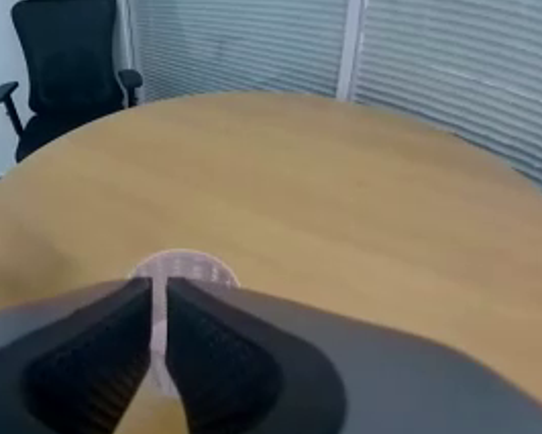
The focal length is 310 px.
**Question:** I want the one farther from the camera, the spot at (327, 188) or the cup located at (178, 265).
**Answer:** spot at (327, 188)

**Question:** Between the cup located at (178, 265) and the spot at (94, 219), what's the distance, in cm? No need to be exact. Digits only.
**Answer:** 20

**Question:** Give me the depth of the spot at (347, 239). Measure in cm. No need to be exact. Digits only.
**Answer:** 42

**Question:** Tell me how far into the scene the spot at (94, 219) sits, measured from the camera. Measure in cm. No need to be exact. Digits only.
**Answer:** 37

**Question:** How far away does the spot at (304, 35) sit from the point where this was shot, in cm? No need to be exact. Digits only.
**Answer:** 80

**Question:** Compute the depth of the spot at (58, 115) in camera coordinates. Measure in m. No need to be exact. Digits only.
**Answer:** 1.15

